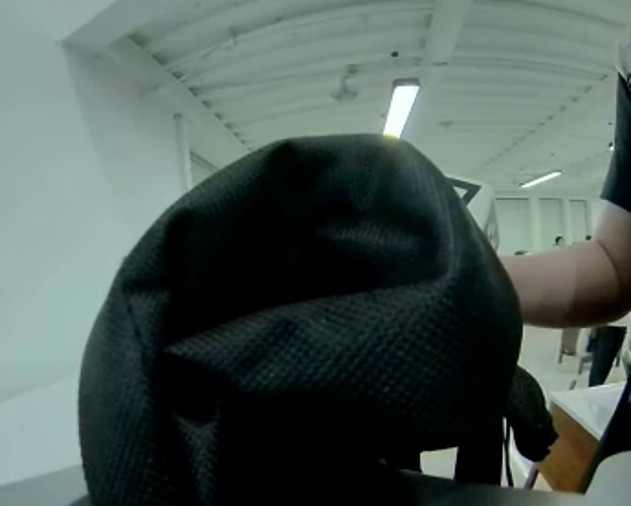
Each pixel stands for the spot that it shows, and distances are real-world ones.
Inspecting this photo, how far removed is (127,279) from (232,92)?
257.5 cm

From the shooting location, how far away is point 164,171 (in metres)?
1.77

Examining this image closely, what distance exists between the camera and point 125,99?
4.615 feet

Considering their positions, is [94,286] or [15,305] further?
[94,286]

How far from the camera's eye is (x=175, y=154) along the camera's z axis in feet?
6.37

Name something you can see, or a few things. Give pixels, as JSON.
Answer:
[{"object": "backpack", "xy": [294, 340]}]

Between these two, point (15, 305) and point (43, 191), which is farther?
point (43, 191)

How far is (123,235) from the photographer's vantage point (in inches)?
50.89

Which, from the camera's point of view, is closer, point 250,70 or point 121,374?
point 121,374

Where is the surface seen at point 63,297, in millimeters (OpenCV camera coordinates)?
(-1046, 146, 839)

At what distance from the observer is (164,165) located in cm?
177.4

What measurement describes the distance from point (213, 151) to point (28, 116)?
6.449 ft

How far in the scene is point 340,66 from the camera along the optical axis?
205.7 centimetres

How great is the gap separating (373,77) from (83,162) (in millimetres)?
2160

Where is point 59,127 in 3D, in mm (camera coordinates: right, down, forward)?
(-1102, -671, 913)

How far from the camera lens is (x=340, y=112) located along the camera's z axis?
2.66 meters

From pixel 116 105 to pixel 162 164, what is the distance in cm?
51.7

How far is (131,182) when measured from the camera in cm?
140.6
